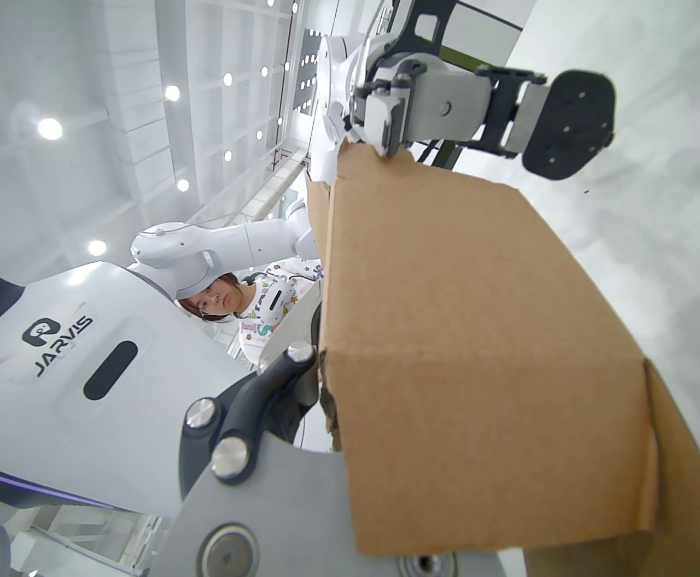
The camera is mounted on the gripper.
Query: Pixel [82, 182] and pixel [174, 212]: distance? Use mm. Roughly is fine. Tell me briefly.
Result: A straight line from pixel [82, 182] to pixel [174, 212] would be 1391mm long.
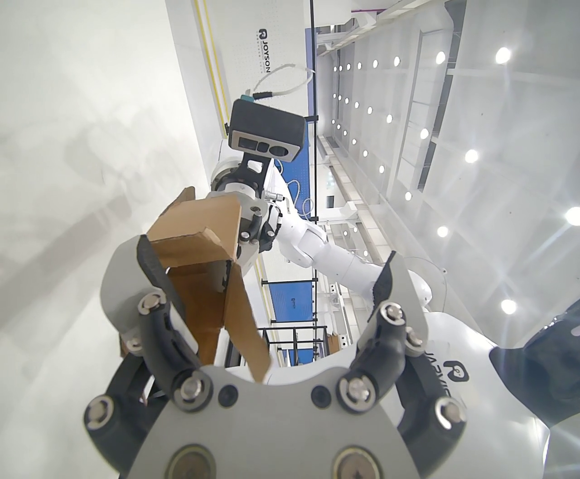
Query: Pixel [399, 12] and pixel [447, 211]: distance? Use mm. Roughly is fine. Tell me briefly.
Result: A straight line from pixel [399, 12] to pixel [447, 211] would be 3928mm long.
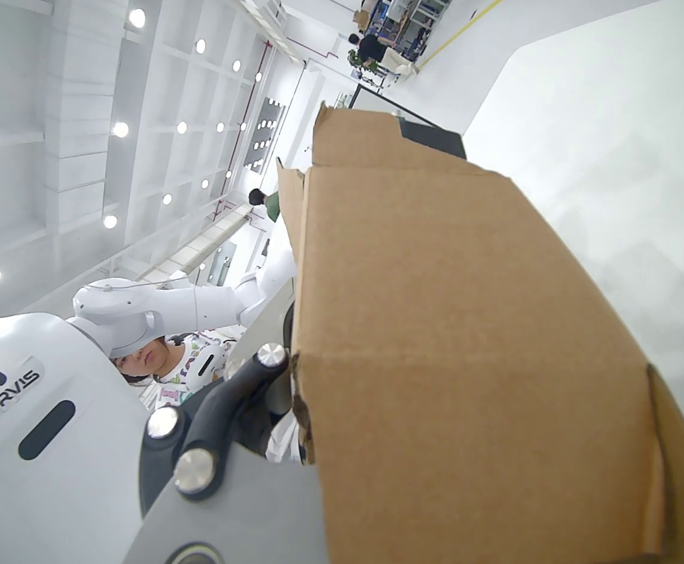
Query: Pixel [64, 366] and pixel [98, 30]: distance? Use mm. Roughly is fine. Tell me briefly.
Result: A straight line from pixel [64, 366] to pixel [98, 30] would be 4839mm long.
